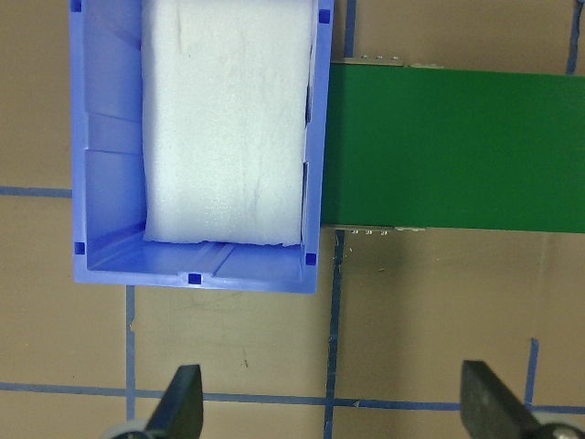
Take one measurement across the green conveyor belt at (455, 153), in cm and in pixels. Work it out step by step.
Physical size ~ 14.5 cm
Edges: (453, 227), (459, 71)
Size in the image = sqrt((459 - 453)**2 + (227 - 71)**2) = 156 px
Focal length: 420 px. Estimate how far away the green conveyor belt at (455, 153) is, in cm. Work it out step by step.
Distance = focal length * physical size / size in the image = 420 * 14.5 / 156 = 39.0 cm
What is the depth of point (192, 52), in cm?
42.9
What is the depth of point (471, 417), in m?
0.14
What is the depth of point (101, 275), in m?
0.35
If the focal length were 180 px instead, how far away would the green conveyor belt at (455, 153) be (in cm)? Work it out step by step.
Distance = focal length * physical size / size in the image = 180 * 14.5 / 156 = 16.7 cm
